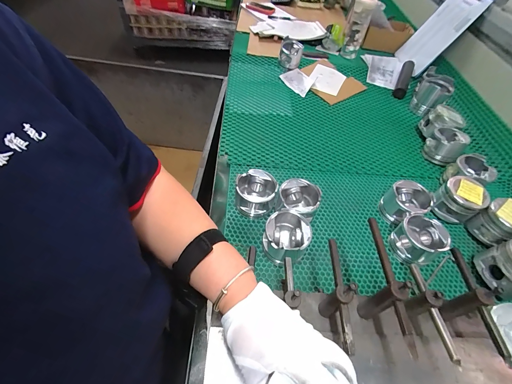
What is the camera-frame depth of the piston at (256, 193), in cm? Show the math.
Opposite edges: (256, 169), (256, 217)
True size across the line of sight ≈ 11.5 cm
Apparent size = 217 - 169 = 48 px
Focal length ≈ 260 px
Depth = focal length × true size / apparent size = 260 × 11.5 / 48 = 62.3 cm
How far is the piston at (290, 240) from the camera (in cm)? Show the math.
Opposite edges: (281, 210), (281, 264)
True size across the line of sight ≈ 11.6 cm
Apparent size = 264 - 210 = 54 px
Depth = focal length × true size / apparent size = 260 × 11.6 / 54 = 55.9 cm
